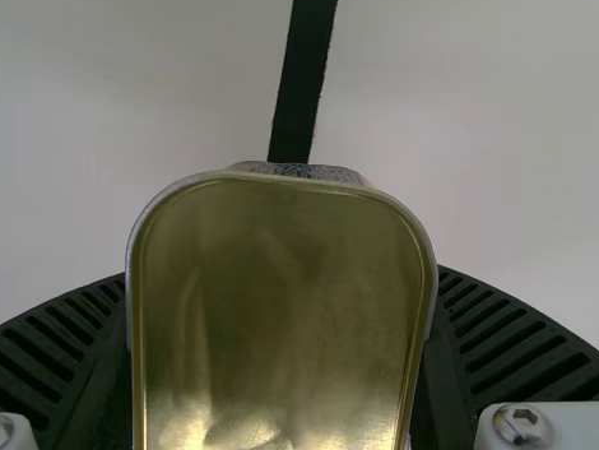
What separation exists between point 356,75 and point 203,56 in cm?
6.9

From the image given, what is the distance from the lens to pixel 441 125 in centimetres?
23.3

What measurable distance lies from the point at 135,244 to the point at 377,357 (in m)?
0.05

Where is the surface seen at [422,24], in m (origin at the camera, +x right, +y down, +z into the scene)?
(0.056, -0.091, 0.229)

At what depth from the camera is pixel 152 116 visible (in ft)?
0.74

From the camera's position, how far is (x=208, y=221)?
0.09 meters

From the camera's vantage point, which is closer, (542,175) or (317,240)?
(317,240)

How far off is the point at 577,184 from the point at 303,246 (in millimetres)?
200

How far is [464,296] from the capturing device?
0.335 ft

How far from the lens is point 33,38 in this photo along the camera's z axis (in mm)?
222

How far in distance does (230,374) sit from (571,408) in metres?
0.06

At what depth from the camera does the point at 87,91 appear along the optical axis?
22.5 cm

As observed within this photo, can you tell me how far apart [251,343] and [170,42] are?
0.17 metres

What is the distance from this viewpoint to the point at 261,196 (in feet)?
0.30

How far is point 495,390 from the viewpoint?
7.6 cm

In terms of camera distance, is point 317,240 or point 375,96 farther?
point 375,96

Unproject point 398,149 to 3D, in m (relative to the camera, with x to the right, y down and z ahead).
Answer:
(0.046, -0.035, 0.233)

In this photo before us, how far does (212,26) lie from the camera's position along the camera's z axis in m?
0.23

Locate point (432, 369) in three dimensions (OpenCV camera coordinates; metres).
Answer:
(0.023, 0.025, 0.085)

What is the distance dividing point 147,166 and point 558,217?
0.20 metres

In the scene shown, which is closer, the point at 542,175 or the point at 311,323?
the point at 311,323
